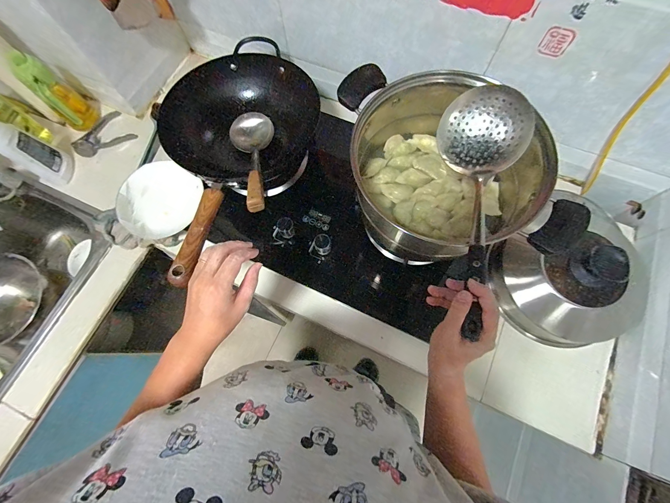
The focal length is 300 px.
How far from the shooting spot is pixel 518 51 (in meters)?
0.533

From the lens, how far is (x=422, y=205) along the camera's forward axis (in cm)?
57.3

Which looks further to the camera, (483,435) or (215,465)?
(483,435)

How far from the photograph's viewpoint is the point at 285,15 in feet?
2.207

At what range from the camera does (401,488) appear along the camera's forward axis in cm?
23.3

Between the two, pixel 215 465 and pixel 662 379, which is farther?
pixel 662 379

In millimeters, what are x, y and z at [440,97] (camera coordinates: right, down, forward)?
(205, -299, 586)

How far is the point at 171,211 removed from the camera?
0.724 meters

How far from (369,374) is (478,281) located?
3.471ft

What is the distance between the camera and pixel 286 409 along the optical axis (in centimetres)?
28.2

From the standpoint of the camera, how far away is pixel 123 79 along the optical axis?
2.556 feet

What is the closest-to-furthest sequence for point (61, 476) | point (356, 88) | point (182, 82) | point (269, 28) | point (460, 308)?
point (61, 476) < point (460, 308) < point (356, 88) < point (182, 82) < point (269, 28)

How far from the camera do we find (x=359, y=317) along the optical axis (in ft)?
2.223

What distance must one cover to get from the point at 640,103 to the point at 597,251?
0.260 m

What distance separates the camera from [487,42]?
0.542 m

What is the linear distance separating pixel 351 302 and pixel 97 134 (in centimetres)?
81.6

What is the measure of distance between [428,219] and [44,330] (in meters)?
0.863

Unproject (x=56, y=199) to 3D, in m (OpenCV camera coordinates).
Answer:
(-0.775, -0.144, 0.841)

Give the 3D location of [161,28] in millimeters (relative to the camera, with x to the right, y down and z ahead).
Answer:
(-426, -547, 744)

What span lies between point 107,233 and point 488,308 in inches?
31.15

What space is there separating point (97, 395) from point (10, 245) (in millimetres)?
497

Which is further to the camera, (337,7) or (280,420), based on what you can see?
(337,7)

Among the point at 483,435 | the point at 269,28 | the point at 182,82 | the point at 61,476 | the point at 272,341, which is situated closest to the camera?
the point at 61,476
